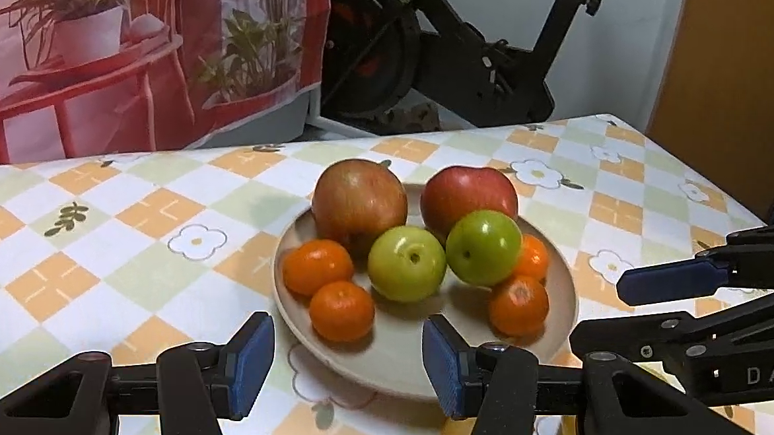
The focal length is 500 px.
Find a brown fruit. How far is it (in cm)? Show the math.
Position in the image: (356, 200)
Opposite edges: (341, 243), (379, 164)
Span in pixels = √((379 - 341)² + (243 - 164)²) = 88 px
Actual span ≈ 5.8 cm
Depth = focal length × actual span / span in pixels = 500 × 5.8 / 88 = 33.0 cm
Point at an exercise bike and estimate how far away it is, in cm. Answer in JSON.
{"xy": [379, 55], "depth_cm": 135.8}
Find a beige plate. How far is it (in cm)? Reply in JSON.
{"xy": [382, 362], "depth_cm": 26.8}
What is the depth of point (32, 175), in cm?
41.5
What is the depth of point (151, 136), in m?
0.94
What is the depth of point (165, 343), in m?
0.27
